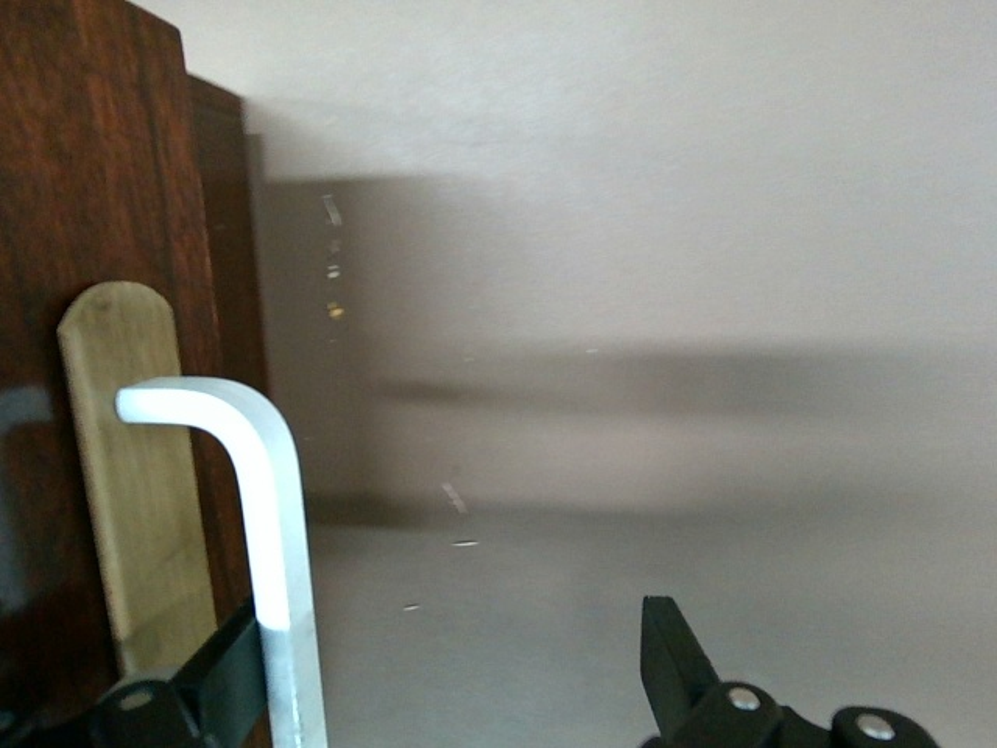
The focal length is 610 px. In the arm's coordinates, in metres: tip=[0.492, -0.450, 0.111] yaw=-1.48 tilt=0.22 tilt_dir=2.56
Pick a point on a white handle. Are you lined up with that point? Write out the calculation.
White handle: at (226, 409)
Going straight down, the gripper lands at: (515, 450)
Offset right in the image ≈ -0.042 m
Offset up in the image ≈ 0.066 m
Image right, in the arm's axes = (cos(yaw), sin(yaw)) = (cos(-1.48), sin(-1.48)) = (0.091, -0.996)
Image up, in the arm's axes = (-sin(yaw), cos(yaw)) = (0.996, 0.091)
Move = offset right × image right + offset up × image up = -0.042 × (0.091, -0.996) + 0.066 × (0.996, 0.091) = (0.062, 0.048) m
Goal = tip + move = (0.492, -0.450) + (0.062, 0.048) = (0.554, -0.402) m
Length of the move = √(0.062² + 0.048²) = 0.078 m
Lined up (within 0.02 m)? 0.078 ≥ 0.02, so no
